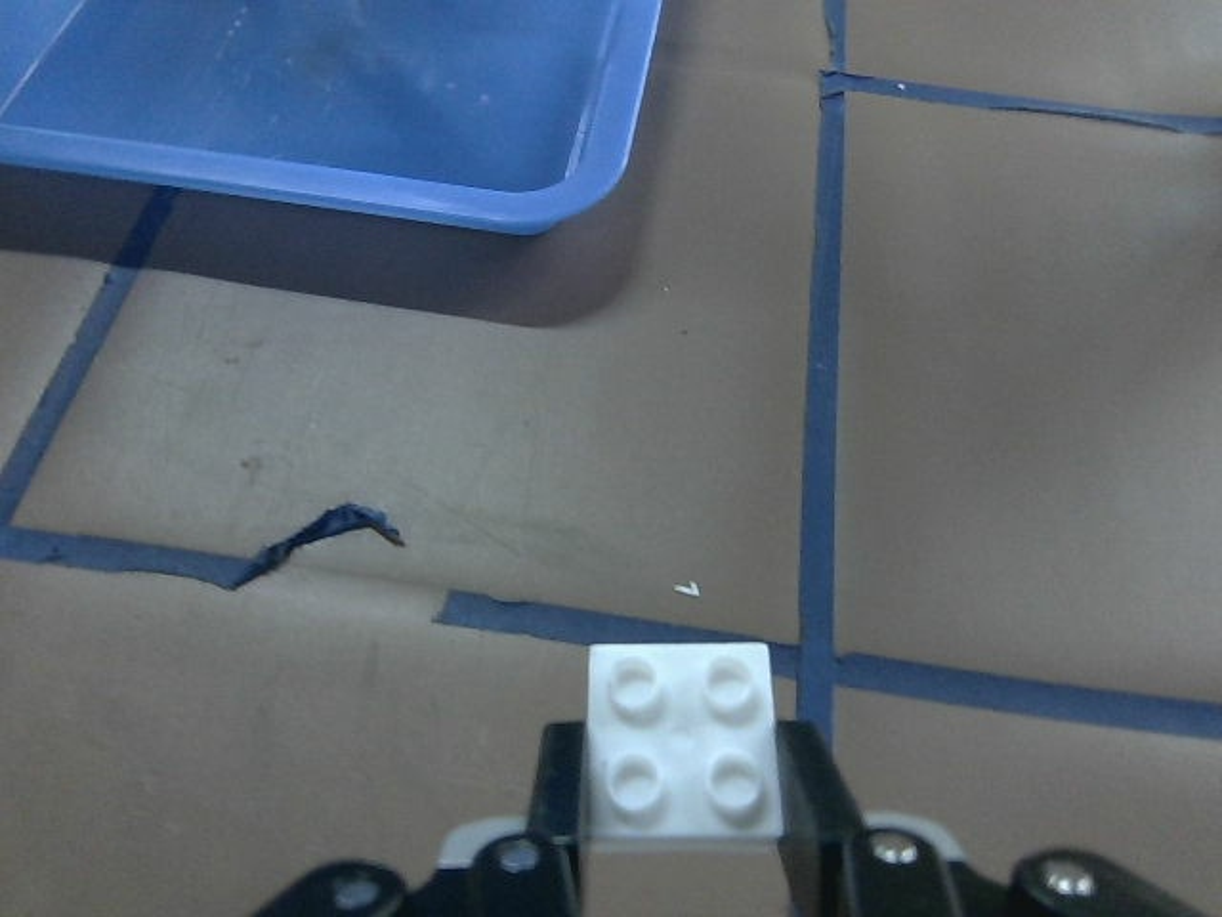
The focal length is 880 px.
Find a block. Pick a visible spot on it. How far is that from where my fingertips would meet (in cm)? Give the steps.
Where the fingertips would meet: at (682, 784), depth: about 16.0 cm
Block: at (680, 753), depth: about 14.3 cm
Forward = object depth - fingertip depth = 14.3 - 16.0 = -1.7 cm
Right of the fingertips: about -0.1 cm
Down from the fingertips: about -1.1 cm
Total distance = sqrt(forward^2 + right^2 + down^2) = sqrt((-1.7)^2 + (-0.1)^2 + (-1.1)^2) = 2.0 cm
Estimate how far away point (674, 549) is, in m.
0.26
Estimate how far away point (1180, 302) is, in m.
0.31
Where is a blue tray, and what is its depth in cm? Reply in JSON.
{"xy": [461, 113], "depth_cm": 34.8}
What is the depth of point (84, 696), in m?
0.23
